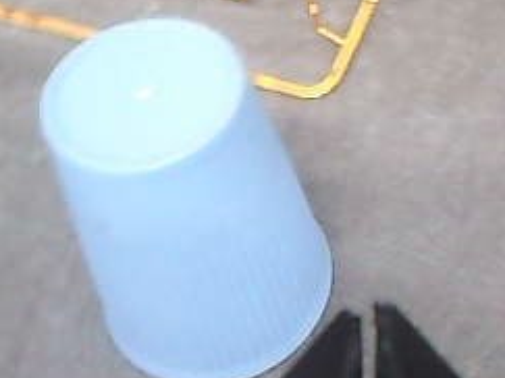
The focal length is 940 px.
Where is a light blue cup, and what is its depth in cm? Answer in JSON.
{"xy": [202, 237], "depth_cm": 26.8}
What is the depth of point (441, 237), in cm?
34.7
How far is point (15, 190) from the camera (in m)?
0.375
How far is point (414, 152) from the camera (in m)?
0.371
